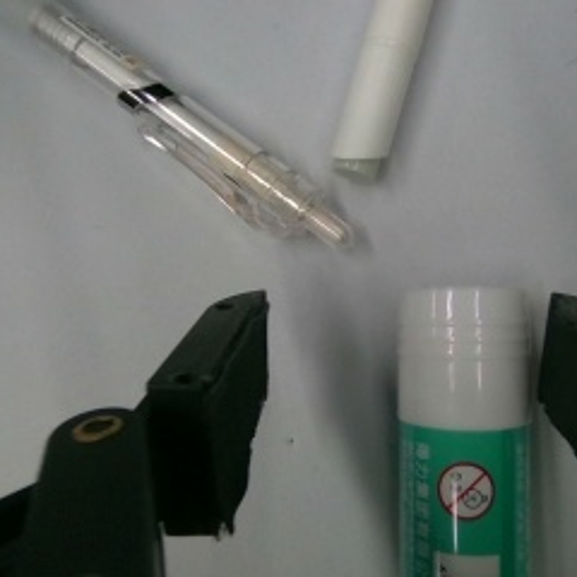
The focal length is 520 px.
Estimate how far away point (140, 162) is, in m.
0.13
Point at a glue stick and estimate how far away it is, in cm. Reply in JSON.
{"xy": [465, 395], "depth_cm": 9.1}
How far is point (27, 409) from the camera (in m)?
0.13
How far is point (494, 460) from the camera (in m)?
0.09
